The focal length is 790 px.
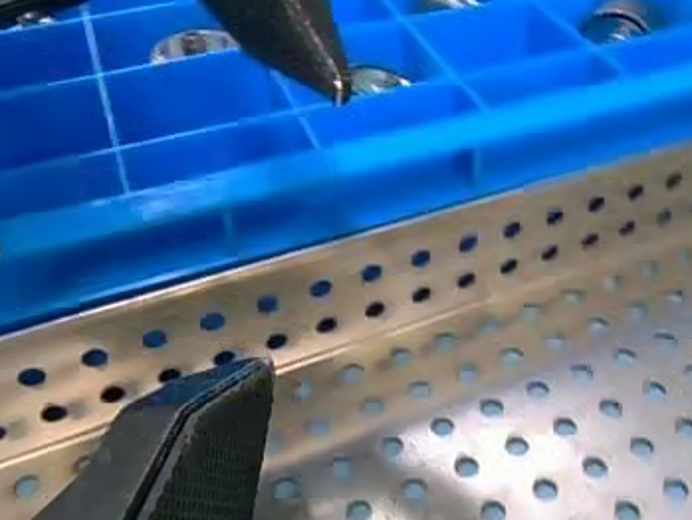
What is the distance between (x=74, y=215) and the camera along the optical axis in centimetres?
19.4

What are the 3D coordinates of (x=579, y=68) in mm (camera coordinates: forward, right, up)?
(282, 86, 70)

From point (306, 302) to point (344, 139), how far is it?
0.245 feet

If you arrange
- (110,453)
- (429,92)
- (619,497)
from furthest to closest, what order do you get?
1. (429,92)
2. (619,497)
3. (110,453)

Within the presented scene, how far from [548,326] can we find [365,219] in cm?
6.5

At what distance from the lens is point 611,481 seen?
0.187 m

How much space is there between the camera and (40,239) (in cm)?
18.8

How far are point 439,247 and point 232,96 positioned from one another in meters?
0.118

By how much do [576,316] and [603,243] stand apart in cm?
2.8

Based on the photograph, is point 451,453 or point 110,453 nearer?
point 110,453

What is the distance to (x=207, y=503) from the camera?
0.080m

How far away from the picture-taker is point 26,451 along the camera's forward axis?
0.208 meters

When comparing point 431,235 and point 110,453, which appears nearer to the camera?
point 110,453

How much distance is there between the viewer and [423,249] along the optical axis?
217 millimetres

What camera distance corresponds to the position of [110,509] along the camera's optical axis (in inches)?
2.70

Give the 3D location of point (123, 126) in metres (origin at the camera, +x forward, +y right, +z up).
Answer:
(0.291, -0.077, 0.047)

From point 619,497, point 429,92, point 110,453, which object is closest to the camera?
point 110,453

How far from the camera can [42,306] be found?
0.197 m

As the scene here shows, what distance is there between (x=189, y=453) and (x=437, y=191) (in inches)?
5.96

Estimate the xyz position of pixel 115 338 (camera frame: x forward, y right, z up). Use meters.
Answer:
(0.197, -0.055, -0.020)

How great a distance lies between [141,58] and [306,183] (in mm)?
161

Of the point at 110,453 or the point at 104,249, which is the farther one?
the point at 104,249

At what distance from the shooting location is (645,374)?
0.212 meters
